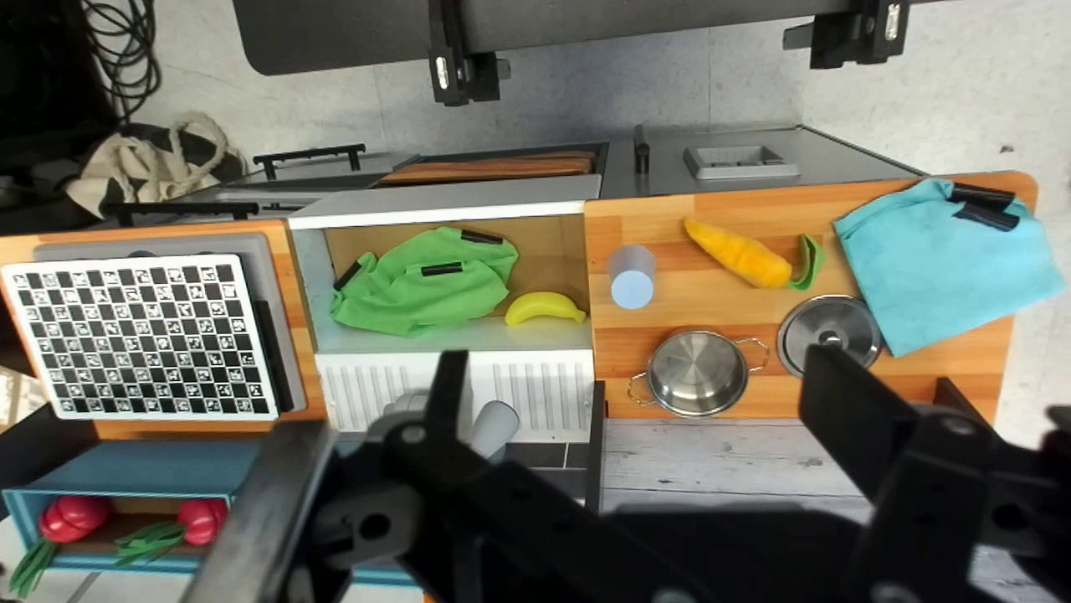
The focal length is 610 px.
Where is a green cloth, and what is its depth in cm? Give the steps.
Position in the image: (426, 286)
Edges: (330, 311), (519, 254)
Apparent size = sqrt((519 - 330)^2 + (311 - 254)^2) = 197 px
Actual size ≈ 25.7 cm
Distance = focal length * actual size / apparent size = 610 * 25.7 / 197 = 79.6 cm
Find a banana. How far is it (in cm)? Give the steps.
Position in the image: (545, 307)
Edges: (507, 310), (577, 306)
Apparent size = sqrt((577 - 507)^2 + (310 - 306)^2) = 70 px
Actual size ≈ 8.6 cm
Distance = focal length * actual size / apparent size = 610 * 8.6 / 70 = 74.9 cm
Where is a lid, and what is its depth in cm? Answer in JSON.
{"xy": [829, 332], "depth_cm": 61.2}
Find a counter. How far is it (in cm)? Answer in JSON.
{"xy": [719, 307], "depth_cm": 62.4}
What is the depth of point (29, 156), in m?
1.220
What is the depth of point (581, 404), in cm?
69.8
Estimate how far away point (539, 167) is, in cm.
89.5
